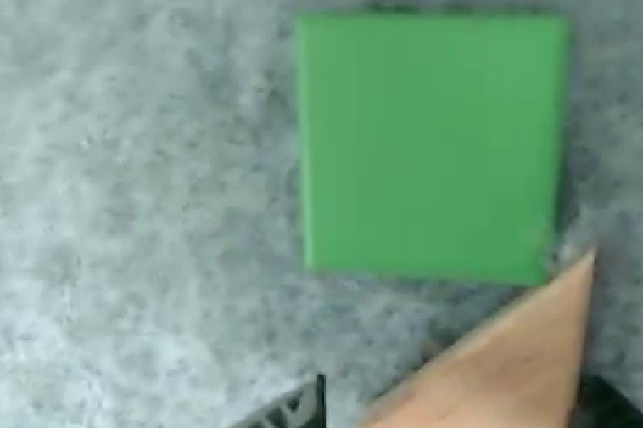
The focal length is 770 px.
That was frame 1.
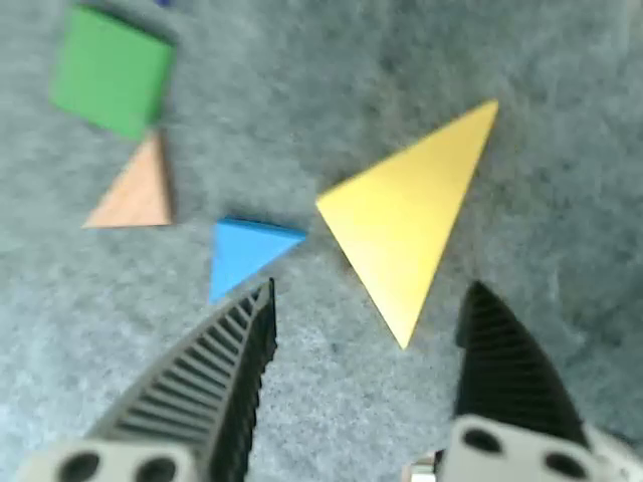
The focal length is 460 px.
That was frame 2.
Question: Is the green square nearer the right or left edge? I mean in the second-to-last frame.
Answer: right

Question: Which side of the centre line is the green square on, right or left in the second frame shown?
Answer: left

